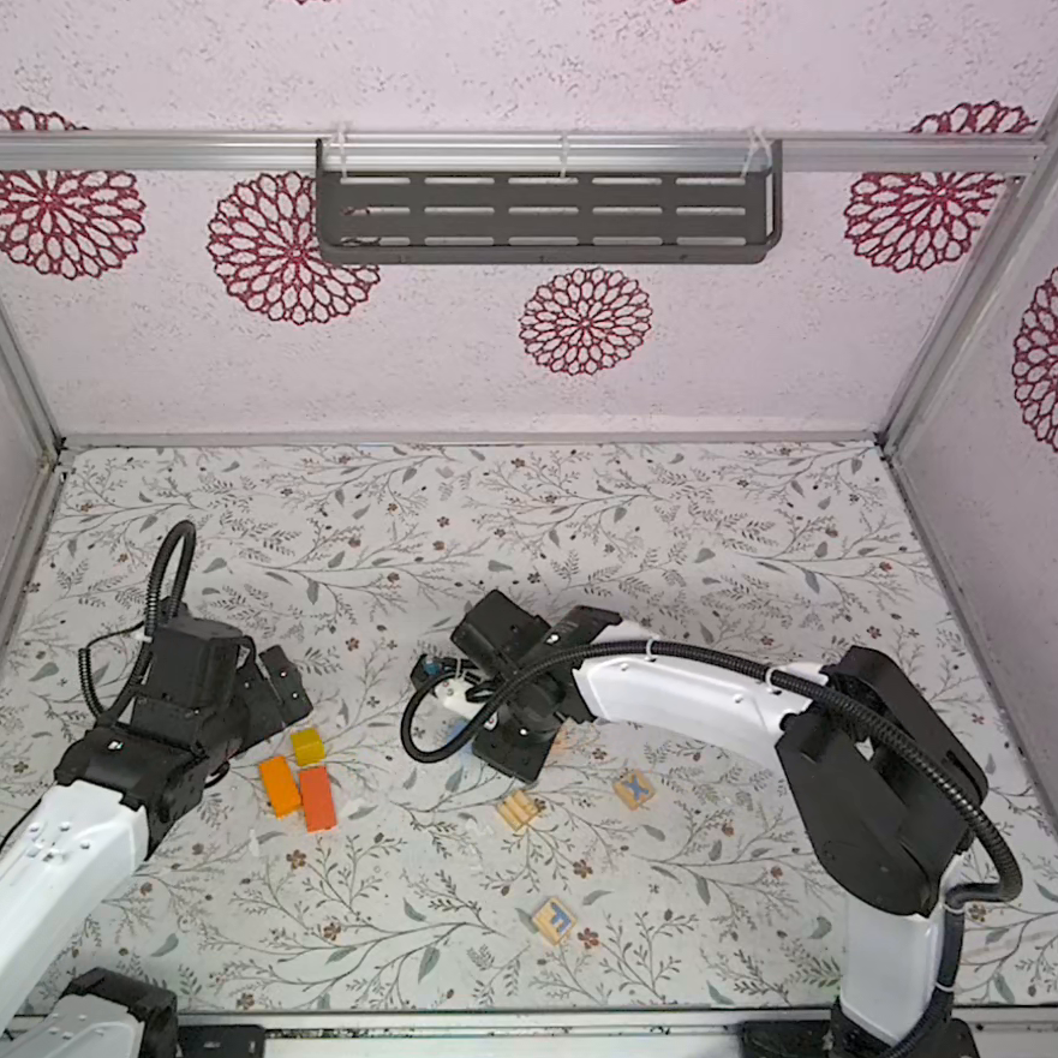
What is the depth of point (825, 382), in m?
1.226
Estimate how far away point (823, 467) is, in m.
1.213
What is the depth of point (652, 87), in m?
0.918
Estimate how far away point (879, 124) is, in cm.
95.0
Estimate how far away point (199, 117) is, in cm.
93.5
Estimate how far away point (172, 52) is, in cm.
88.7
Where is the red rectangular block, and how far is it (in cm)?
(314, 783), 92.1 cm
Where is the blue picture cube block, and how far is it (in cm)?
(554, 919), 82.4 cm
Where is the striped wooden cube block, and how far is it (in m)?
(514, 810), 0.893 m
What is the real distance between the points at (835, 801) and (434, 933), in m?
0.466
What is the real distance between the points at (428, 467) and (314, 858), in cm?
53.8
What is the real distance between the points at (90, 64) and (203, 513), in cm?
52.1
